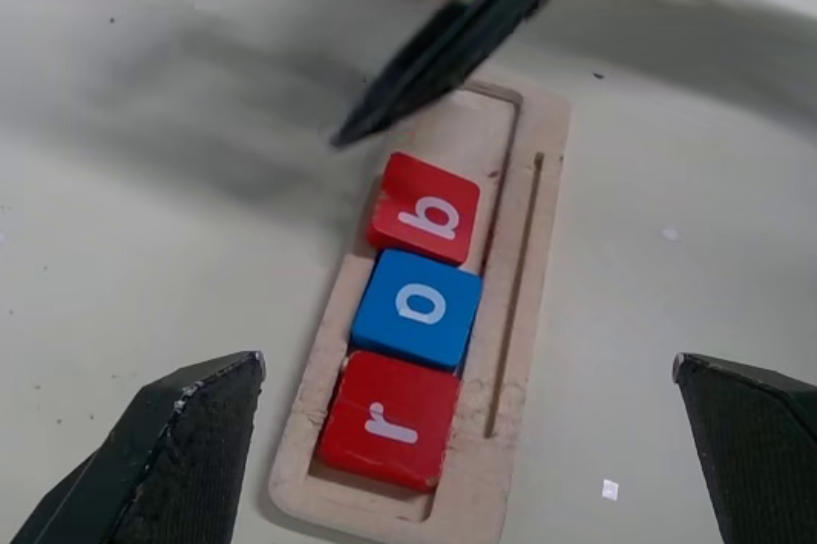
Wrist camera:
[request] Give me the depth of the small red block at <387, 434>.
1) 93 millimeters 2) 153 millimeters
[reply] 2
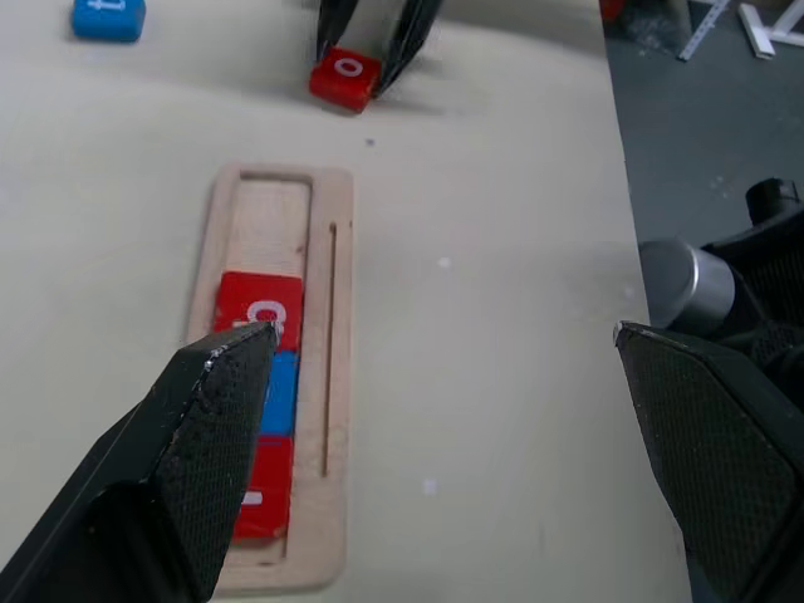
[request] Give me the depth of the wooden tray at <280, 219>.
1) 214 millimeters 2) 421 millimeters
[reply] 1
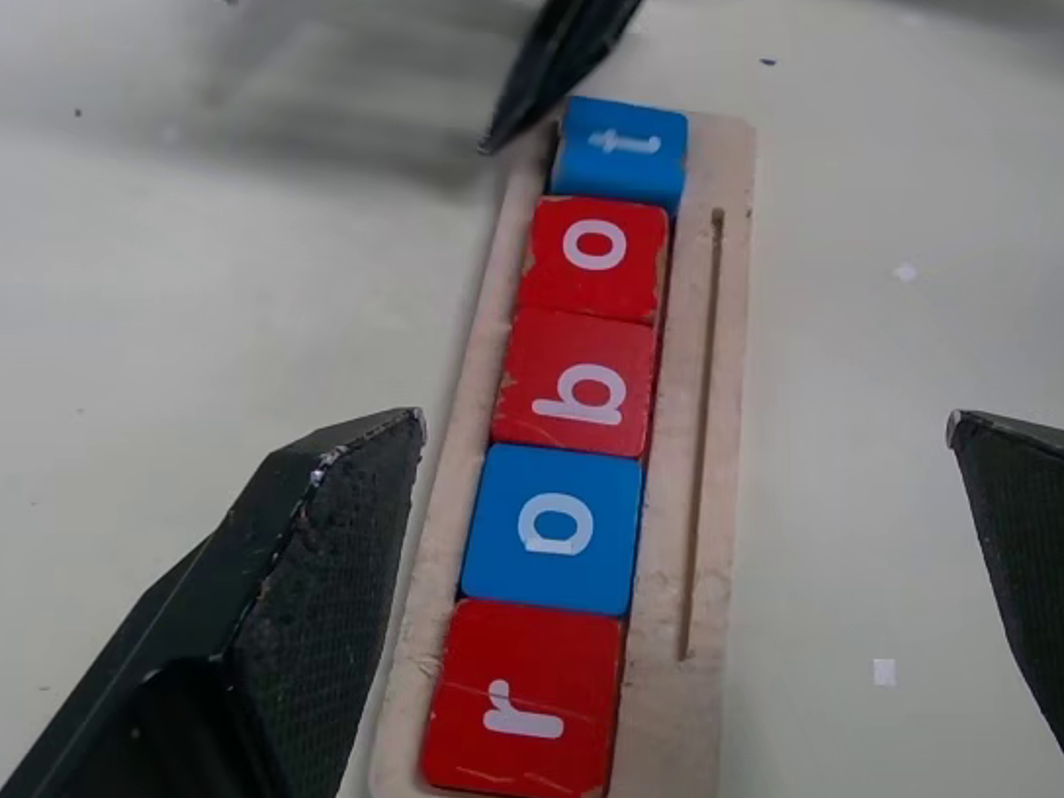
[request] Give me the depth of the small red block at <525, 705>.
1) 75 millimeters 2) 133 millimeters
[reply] 2
